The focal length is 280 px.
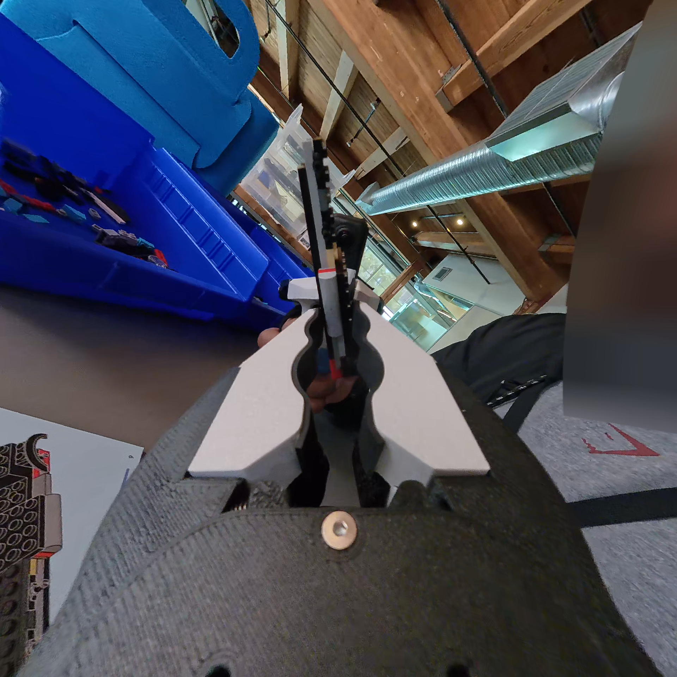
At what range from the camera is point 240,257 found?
329 mm

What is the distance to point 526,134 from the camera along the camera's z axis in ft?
5.806

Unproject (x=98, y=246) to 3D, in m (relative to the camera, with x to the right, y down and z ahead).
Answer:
(-0.154, -0.059, 0.183)

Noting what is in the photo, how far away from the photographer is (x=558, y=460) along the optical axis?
255 millimetres

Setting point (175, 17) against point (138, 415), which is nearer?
point (138, 415)

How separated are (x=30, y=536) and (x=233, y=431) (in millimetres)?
102

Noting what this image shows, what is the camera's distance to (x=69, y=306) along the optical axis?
19.9cm

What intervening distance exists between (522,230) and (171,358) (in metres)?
4.694

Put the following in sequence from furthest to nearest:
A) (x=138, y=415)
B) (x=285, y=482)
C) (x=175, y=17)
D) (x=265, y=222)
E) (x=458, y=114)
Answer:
(x=458, y=114), (x=265, y=222), (x=175, y=17), (x=138, y=415), (x=285, y=482)

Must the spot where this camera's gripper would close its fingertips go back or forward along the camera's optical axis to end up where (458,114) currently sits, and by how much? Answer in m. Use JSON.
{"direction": "forward", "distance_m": 3.167}

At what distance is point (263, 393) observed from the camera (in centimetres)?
8.4

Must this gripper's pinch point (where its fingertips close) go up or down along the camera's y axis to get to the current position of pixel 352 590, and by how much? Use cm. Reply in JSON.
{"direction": "down", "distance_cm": 5.5}

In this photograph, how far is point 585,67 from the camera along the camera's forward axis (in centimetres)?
154.2

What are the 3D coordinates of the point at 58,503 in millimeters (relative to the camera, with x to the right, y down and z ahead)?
(-113, 67, 115)

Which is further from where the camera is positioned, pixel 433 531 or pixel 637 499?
pixel 637 499

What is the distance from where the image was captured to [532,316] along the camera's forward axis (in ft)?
1.330

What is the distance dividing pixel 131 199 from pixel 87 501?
40.5 centimetres

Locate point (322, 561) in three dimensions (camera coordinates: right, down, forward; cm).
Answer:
(-0.3, 3.7, 4.7)

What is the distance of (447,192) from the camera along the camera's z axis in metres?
3.258

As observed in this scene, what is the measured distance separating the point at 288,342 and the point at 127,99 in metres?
0.557

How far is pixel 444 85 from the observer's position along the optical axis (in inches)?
119.56

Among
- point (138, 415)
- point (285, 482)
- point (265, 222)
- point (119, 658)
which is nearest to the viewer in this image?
point (119, 658)

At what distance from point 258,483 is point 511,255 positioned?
15.575 ft

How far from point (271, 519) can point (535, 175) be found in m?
2.800

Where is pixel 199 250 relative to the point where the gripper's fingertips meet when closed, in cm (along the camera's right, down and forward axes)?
(-16.7, -9.0, 19.0)

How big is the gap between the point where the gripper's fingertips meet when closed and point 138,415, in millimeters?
140

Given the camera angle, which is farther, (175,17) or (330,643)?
(175,17)
